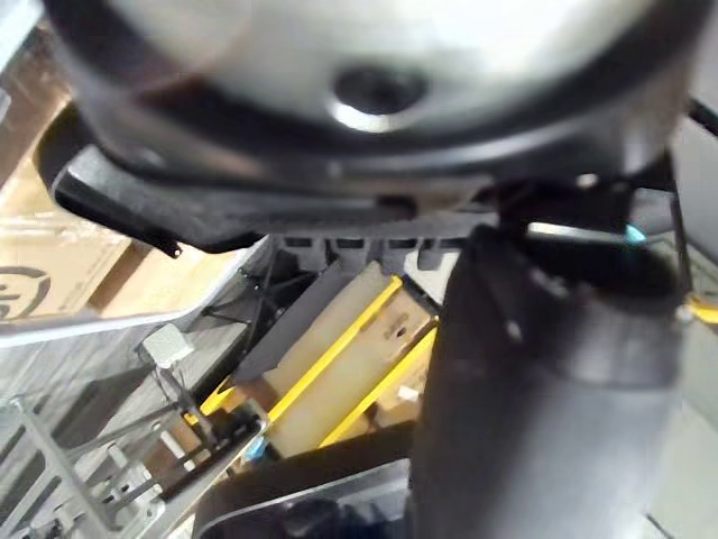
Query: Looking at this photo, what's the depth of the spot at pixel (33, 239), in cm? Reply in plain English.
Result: It's roughly 31.4 centimetres from the lens.
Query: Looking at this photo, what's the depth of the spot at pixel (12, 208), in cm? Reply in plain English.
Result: It's roughly 28.0 centimetres from the lens.
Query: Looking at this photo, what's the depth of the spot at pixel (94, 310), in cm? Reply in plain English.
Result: It's roughly 44.2 centimetres from the lens.
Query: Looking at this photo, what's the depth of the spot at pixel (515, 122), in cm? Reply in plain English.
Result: It's roughly 4.5 centimetres from the lens.
